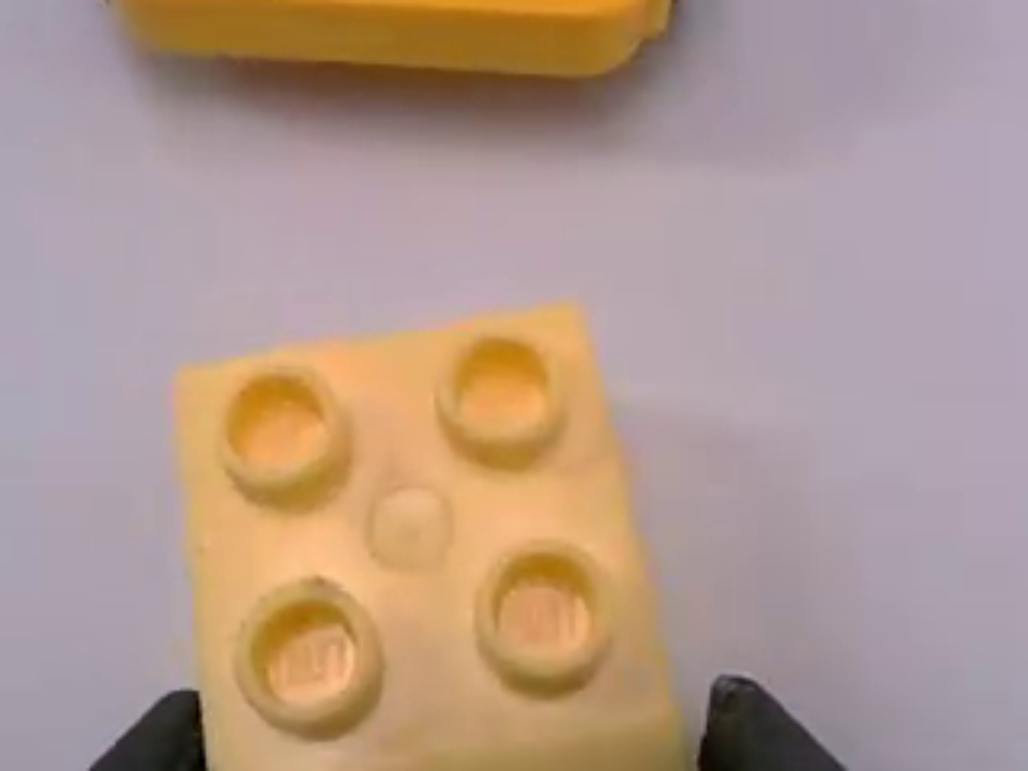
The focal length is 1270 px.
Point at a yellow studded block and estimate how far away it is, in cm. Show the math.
Pixel: (444, 743)
Edges: (208, 713), (658, 639)
Size in pixels = sqrt((658 - 208)**2 + (713 - 639)**2) = 456 px
Actual size ~ 3.0 cm
Depth = focal length * actual size / size in pixels = 1270 * 3.0 / 456 = 8.4 cm
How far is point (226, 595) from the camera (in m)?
0.086
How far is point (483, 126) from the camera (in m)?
0.129
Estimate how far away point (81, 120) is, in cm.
13.0
